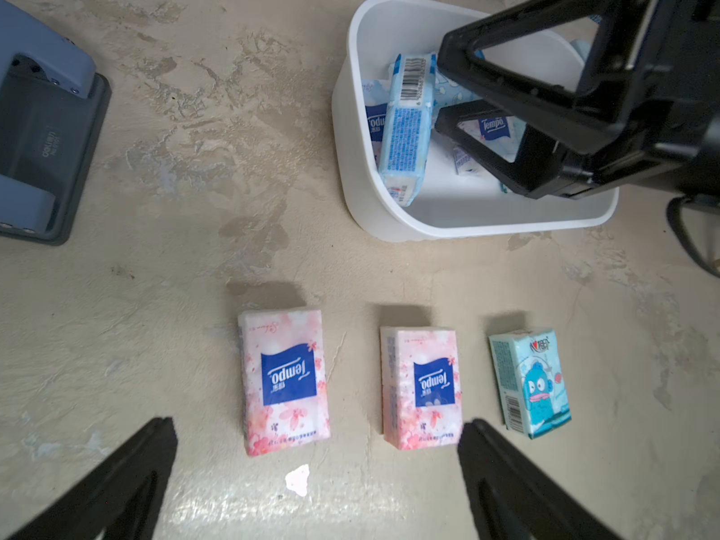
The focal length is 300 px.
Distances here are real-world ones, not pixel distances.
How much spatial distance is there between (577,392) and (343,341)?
0.248m

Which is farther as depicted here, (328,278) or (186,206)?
(328,278)

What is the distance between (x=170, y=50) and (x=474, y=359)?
0.326 m

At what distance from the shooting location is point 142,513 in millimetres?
77

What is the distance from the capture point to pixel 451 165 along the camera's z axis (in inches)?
11.35

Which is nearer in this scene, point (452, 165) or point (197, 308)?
point (197, 308)

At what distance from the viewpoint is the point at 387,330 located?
226 millimetres

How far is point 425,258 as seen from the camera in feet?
0.879

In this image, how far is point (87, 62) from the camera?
150mm

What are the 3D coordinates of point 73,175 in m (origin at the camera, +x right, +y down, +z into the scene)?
(-0.165, -0.051, 0.153)

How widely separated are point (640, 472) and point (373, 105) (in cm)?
41.9

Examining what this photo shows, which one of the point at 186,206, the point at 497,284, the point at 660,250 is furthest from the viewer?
the point at 660,250

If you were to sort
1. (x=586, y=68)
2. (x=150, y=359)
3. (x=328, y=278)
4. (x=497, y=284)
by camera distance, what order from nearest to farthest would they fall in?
(x=586, y=68)
(x=150, y=359)
(x=328, y=278)
(x=497, y=284)

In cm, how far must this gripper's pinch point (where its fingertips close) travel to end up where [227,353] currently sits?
11.7

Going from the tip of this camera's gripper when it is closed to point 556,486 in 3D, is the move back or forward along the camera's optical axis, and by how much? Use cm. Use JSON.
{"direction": "back", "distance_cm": 2.1}

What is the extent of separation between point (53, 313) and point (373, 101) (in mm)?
241

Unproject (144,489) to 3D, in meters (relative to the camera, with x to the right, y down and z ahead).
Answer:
(-0.060, 0.057, 0.078)

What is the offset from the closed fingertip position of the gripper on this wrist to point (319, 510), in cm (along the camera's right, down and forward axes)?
(-1.5, 9.9, 10.4)

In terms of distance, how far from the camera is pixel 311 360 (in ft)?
0.595

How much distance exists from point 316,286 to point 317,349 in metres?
0.050

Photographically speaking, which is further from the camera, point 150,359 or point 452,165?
point 452,165

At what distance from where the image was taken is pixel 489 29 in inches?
5.89

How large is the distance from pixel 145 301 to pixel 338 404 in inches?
5.58

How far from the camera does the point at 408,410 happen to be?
20.8 cm

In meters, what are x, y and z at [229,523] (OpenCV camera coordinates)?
(-0.078, 0.141, 0.175)

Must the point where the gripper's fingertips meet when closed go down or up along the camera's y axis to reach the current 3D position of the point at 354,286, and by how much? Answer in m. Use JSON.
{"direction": "up", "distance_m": 0.036}

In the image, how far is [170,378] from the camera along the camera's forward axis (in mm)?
171
